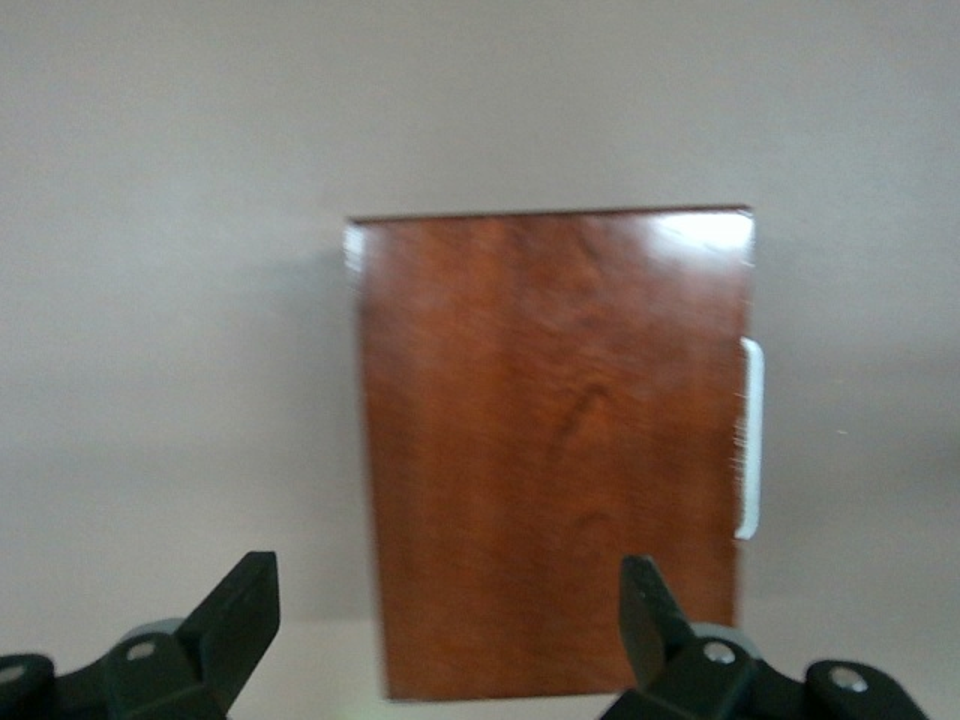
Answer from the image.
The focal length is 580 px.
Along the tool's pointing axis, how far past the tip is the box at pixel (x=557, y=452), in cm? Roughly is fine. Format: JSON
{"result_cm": 23}

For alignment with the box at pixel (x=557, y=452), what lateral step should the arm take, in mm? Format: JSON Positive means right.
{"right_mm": 59}

